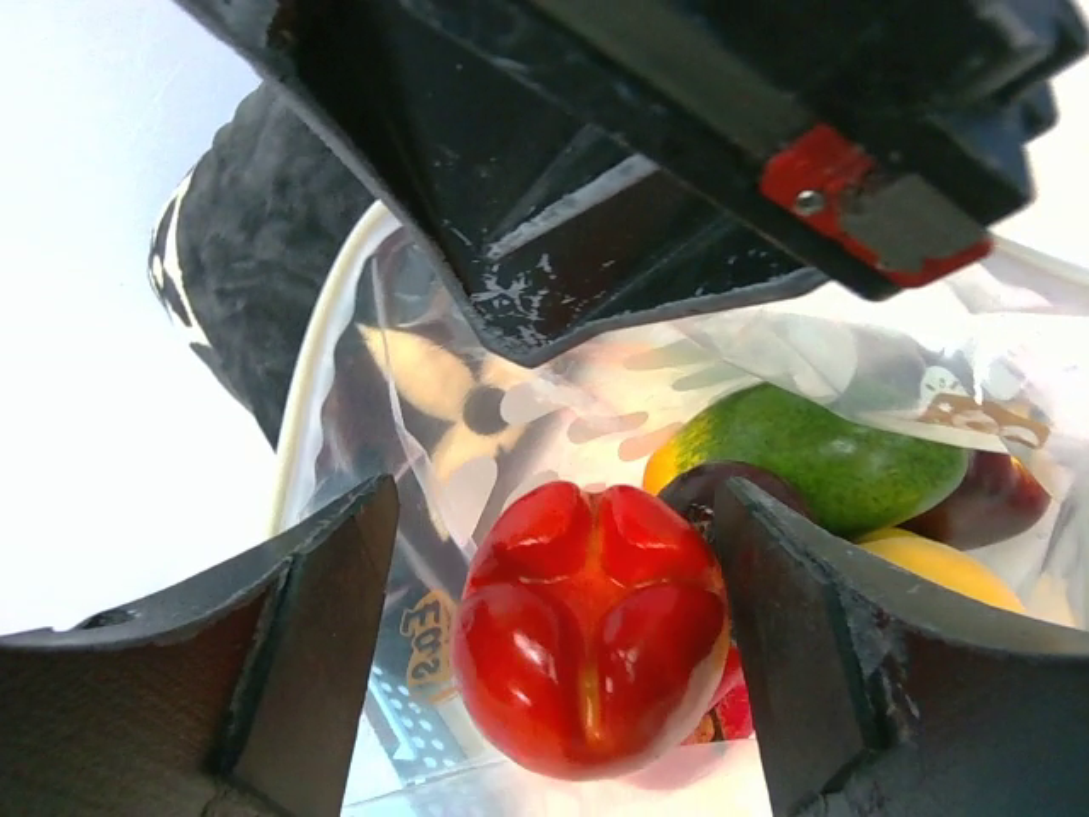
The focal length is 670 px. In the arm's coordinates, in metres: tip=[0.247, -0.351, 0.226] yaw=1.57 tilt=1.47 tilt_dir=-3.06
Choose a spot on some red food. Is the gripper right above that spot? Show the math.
Red food: at (591, 642)
Going straight down, the gripper lands at: (557, 495)
Offset right in the picture ~ 0.008 m
Offset up in the picture ~ -0.033 m
Picture right, in the arm's axes = (cos(yaw), sin(yaw)) = (cos(1.57), sin(1.57)) = (0.001, 1.000)
Picture up, in the arm's axes = (-sin(yaw), cos(yaw)) = (-1.000, 0.001)
Move = offset right * picture right + offset up * picture up = 0.008 * (0.001, 1.000) + (-0.033) * (-1.000, 0.001) = (0.033, 0.008) m
Target = tip + move = (0.247, -0.351) + (0.033, 0.008) = (0.280, -0.343) m
Distance to move = sqrt(0.033**2 + 0.008**2) = 0.034 m
Lined up (within 0.02 m)? 0.034 >= 0.02, so no
